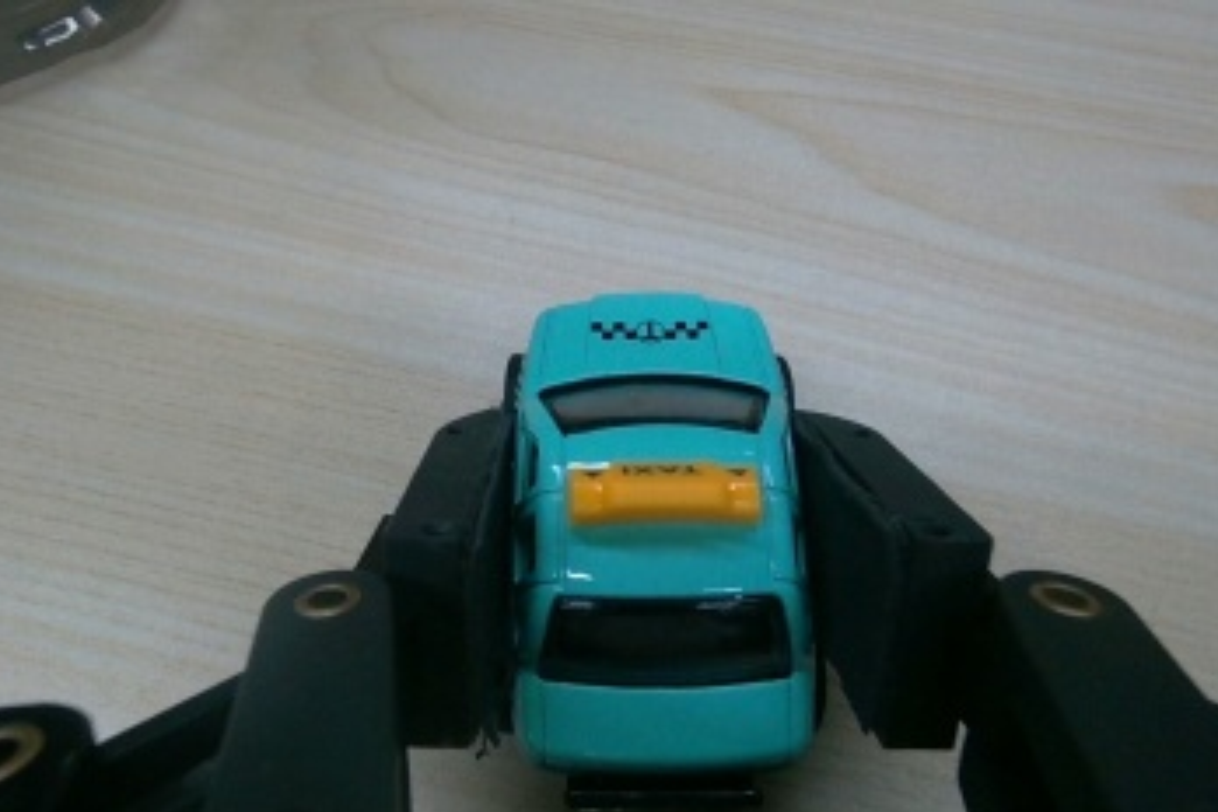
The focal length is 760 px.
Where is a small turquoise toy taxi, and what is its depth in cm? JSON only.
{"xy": [656, 540], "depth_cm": 8.0}
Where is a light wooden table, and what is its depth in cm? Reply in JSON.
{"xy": [197, 316], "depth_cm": 13.1}
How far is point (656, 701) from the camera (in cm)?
7.6
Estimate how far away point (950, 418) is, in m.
0.12
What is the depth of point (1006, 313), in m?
0.13
